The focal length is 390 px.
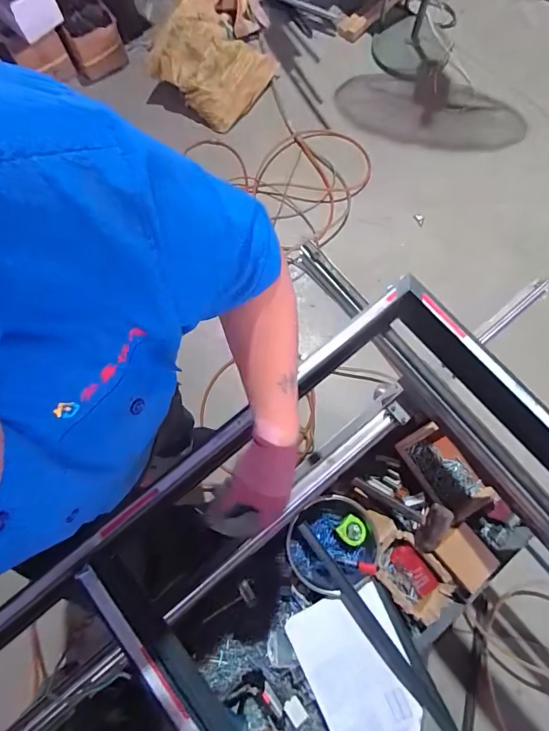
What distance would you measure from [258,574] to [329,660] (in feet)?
0.82

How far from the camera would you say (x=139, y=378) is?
0.34 metres

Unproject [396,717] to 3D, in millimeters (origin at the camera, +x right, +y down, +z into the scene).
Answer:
(263, 763, 848)

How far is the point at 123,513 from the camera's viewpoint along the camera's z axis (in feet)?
2.06

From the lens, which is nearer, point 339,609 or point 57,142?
point 57,142

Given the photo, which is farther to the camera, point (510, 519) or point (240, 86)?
point (240, 86)

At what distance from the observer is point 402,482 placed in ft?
3.37

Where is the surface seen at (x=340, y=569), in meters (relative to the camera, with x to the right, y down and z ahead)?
(0.159, 0.493, 0.943)

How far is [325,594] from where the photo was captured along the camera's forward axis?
919 millimetres

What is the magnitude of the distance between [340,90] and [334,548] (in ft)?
7.94

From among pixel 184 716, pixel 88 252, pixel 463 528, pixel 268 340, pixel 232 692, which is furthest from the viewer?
pixel 463 528

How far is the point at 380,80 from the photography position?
2242 mm

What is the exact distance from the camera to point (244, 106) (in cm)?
209.8

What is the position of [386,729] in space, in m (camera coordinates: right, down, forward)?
(0.241, 0.786, 0.844)

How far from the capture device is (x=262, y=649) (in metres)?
0.93

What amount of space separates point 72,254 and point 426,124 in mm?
2546

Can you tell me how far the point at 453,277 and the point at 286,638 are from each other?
1718mm

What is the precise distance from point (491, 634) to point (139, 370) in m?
1.81

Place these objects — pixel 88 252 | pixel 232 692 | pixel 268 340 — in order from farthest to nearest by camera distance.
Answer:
pixel 232 692
pixel 268 340
pixel 88 252

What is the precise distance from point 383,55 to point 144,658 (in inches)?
116.21

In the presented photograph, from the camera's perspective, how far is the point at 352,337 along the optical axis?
2.384 feet

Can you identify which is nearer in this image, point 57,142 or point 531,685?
point 57,142

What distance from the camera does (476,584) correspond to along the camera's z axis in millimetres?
925
